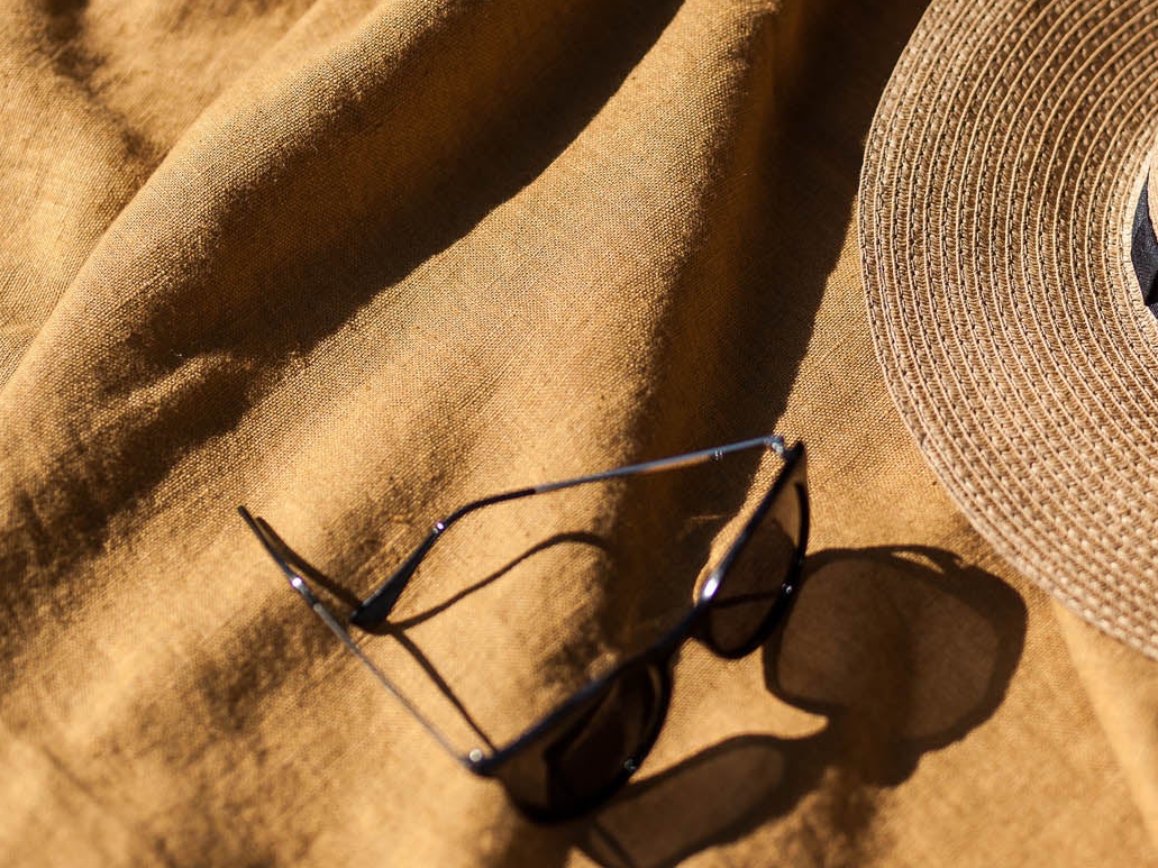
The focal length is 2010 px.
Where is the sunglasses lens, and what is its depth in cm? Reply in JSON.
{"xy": [759, 574], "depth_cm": 62.7}
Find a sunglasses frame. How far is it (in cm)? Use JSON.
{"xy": [607, 677], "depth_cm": 57.2}
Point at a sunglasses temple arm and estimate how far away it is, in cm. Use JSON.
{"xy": [535, 489], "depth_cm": 61.2}
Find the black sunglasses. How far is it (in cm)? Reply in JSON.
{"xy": [634, 686], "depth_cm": 59.2}
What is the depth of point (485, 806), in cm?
59.2
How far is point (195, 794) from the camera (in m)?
0.597
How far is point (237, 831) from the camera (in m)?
0.595
